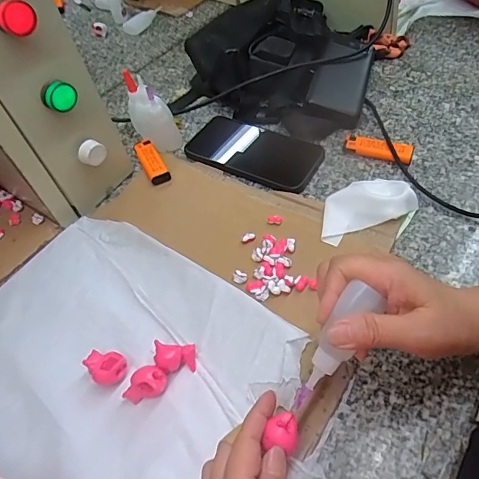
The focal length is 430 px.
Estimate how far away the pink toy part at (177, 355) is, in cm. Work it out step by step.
Edge pixels: (153, 357), (196, 357)
Real span ≈ 3.4 cm
Apparent span = 196 - 153 = 43 px
Depth = focal length · real span / apparent span = 430 · 3.4 / 43 = 34.0 cm
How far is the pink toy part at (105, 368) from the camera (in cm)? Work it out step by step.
Edge pixels: (82, 364), (127, 364)
Real span ≈ 3.6 cm
Apparent span = 127 - 82 = 45 px
Depth = focal length · real span / apparent span = 430 · 3.6 / 45 = 34.4 cm
